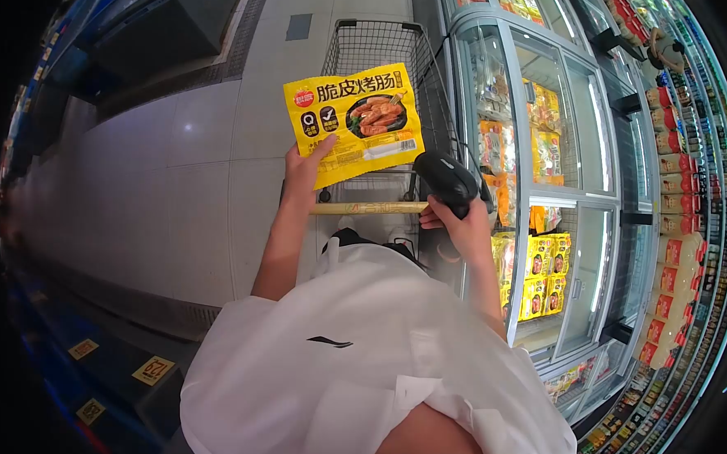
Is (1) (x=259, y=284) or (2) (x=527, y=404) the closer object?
(2) (x=527, y=404)

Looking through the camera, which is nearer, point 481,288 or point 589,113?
point 481,288

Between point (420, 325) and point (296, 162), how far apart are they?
0.284 m

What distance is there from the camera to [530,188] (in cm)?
68.7

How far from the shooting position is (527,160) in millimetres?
690

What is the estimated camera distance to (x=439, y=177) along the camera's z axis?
327mm

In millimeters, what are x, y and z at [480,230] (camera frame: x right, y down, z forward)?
(157, 5, 313)

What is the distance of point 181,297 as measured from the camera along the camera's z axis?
1535 mm

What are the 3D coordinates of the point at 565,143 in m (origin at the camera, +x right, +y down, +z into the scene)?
(1.153, -0.473, 1.038)

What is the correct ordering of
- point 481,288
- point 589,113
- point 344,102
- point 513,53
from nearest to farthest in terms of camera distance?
point 481,288, point 344,102, point 513,53, point 589,113

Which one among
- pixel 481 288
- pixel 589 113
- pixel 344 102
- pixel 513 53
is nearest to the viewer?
pixel 481 288

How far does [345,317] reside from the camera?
0.915ft

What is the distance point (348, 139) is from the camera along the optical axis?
14.92 inches

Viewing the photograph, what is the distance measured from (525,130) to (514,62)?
0.909 ft

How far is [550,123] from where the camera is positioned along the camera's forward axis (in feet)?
3.319

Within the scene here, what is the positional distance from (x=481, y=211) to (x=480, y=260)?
67mm

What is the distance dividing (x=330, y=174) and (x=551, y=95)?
144.3cm

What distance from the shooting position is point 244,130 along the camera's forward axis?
1.496 meters

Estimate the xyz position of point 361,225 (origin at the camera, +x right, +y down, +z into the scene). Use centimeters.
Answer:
(-1.2, -1.0, 154.1)

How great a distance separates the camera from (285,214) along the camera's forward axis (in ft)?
1.190

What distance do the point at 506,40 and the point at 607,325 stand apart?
1.439 meters

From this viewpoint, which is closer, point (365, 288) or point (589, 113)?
point (365, 288)

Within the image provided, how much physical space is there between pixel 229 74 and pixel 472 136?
1776mm
